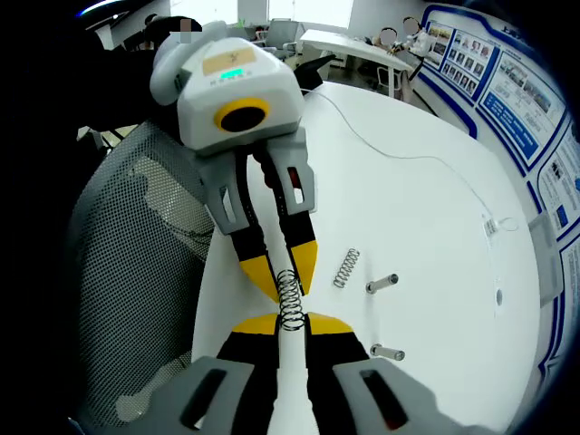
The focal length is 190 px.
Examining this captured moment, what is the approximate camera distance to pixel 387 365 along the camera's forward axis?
47mm

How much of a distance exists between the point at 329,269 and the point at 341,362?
7.22 inches

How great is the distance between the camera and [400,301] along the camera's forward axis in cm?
22.0

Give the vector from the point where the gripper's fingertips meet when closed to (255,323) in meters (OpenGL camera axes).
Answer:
(-0.023, 0.012, 0.040)

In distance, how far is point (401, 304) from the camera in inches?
8.58

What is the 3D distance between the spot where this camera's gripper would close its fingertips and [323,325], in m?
0.040

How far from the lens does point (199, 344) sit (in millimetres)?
180

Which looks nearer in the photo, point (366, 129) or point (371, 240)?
point (371, 240)

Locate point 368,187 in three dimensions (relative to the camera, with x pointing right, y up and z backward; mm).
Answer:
(127, 63, -304)

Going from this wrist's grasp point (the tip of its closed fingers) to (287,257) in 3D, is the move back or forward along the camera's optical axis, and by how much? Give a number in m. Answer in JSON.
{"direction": "forward", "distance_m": 0.115}

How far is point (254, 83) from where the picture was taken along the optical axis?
0.065 meters

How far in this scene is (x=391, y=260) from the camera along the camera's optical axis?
247 millimetres

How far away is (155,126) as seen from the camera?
0.537 feet

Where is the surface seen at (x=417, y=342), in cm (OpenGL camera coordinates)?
(17.5, -16.7, -19.1)

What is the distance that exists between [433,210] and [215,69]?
1.267 feet

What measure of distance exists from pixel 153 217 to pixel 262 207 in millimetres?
153

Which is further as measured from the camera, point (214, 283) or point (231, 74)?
point (214, 283)

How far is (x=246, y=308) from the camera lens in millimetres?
208

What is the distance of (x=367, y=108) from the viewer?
44.7 cm

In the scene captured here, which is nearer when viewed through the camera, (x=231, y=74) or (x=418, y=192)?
(x=231, y=74)

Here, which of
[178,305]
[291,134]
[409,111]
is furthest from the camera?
[409,111]

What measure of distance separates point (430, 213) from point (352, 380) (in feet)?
1.144

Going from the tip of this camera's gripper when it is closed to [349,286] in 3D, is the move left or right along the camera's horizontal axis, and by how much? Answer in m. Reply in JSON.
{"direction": "right", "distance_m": 0.067}

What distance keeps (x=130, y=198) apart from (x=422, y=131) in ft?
2.241

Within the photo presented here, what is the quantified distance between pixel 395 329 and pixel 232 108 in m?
0.284

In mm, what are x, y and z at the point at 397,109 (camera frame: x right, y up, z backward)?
(341, 379, -480)

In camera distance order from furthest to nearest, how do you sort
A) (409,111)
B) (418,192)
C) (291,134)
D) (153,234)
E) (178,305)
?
1. (409,111)
2. (418,192)
3. (178,305)
4. (153,234)
5. (291,134)
